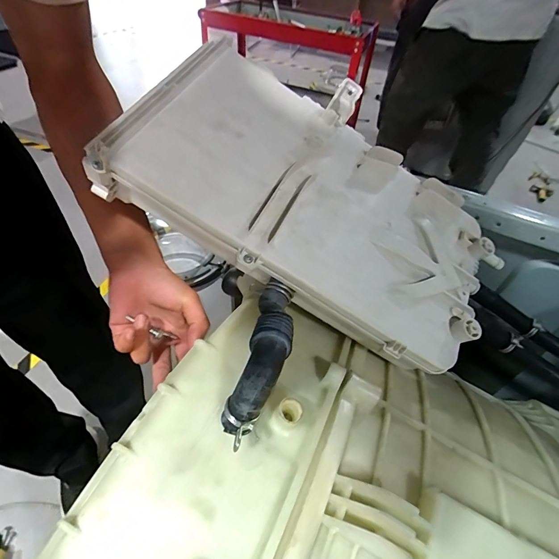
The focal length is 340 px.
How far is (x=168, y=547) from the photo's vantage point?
0.173 m

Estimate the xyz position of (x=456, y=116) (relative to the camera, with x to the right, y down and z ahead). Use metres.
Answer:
(0.724, -0.666, 1.375)

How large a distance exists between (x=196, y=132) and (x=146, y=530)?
0.817 ft

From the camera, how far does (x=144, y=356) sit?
0.339 m

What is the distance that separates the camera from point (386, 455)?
0.222 meters

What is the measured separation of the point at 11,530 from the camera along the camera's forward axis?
2.444 ft

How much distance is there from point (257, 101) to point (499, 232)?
0.265 m

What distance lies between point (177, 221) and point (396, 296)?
0.560 feet

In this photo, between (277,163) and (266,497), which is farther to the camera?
(277,163)

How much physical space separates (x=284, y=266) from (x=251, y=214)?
0.044 meters

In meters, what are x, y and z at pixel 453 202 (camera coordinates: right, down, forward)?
(0.154, -0.068, 0.298)

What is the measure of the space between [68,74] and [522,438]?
506 mm

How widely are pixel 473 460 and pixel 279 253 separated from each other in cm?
20.1

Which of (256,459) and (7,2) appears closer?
(256,459)

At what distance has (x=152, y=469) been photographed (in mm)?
189

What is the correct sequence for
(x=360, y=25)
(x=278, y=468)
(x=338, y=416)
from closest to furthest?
(x=278, y=468) < (x=338, y=416) < (x=360, y=25)

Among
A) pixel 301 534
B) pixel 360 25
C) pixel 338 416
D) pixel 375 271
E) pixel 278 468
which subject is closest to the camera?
pixel 301 534

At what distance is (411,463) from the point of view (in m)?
0.224

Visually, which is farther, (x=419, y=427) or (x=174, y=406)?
(x=419, y=427)

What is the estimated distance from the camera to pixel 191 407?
0.692ft

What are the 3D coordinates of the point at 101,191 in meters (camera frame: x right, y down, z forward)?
(-0.127, -0.063, 0.240)

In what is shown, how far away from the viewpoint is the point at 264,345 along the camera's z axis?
0.198 meters

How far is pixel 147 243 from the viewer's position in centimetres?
34.3
